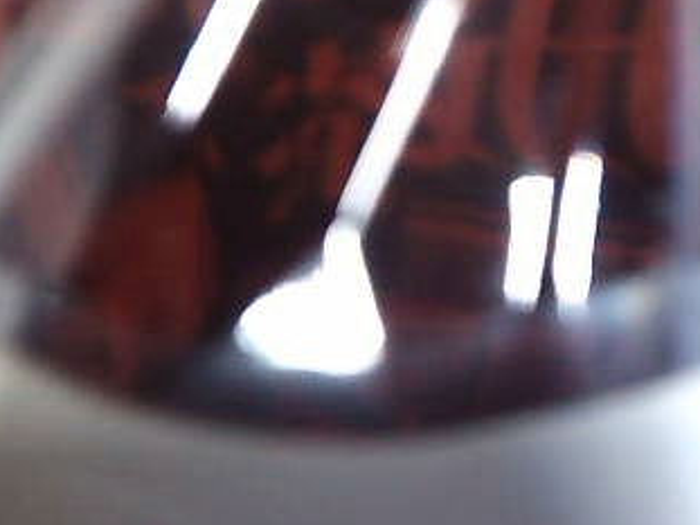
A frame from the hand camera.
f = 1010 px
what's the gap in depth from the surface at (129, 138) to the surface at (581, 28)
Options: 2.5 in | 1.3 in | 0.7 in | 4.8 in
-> 1.3 in
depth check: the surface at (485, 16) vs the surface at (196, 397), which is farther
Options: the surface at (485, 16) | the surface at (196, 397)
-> the surface at (485, 16)
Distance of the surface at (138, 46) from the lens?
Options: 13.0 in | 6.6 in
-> 6.6 in
